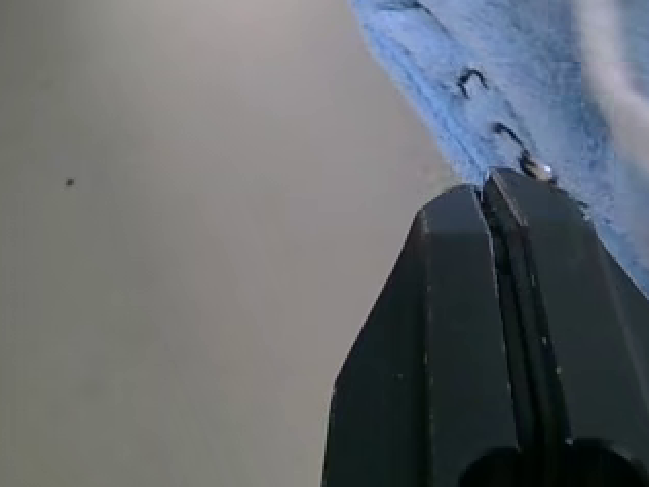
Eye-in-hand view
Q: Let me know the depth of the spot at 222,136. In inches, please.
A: 8.0 inches
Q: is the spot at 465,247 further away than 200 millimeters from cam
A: nope
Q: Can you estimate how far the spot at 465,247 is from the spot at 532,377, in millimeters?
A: 15 millimeters
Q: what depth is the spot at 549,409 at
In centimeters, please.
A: 6.1 centimeters
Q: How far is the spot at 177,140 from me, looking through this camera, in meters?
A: 0.207 meters
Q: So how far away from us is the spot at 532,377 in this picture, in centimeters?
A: 6.4 centimeters
